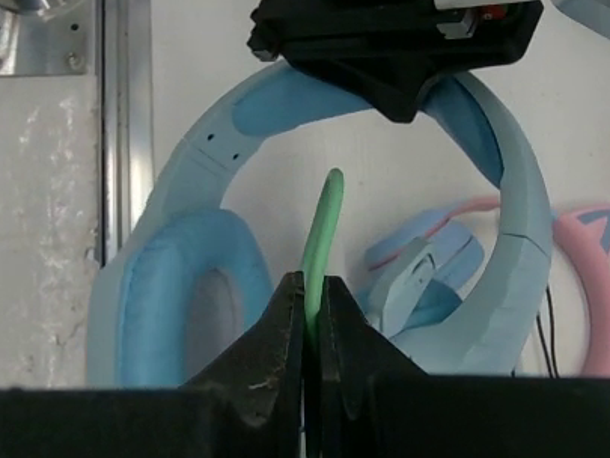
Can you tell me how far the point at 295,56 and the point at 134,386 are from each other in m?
0.14

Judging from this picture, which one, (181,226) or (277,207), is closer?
(181,226)

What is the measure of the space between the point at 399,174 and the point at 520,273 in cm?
28.2

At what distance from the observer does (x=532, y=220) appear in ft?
0.66

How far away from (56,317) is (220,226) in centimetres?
21.2

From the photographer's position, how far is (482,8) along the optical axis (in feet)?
0.53

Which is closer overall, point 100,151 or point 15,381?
point 15,381

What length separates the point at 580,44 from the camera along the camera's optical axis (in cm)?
51.5

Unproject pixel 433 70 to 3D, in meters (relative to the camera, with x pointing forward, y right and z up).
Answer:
(0.208, 0.046, 0.057)

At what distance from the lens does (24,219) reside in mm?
437

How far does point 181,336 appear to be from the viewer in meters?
0.25

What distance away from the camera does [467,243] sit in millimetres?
406

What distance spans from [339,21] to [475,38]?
0.04 m

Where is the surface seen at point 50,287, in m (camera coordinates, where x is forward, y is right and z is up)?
(0.431, -0.183, -0.041)

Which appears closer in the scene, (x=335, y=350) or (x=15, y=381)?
(x=335, y=350)

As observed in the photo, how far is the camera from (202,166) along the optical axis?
0.983 feet

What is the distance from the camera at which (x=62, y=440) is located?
33 millimetres
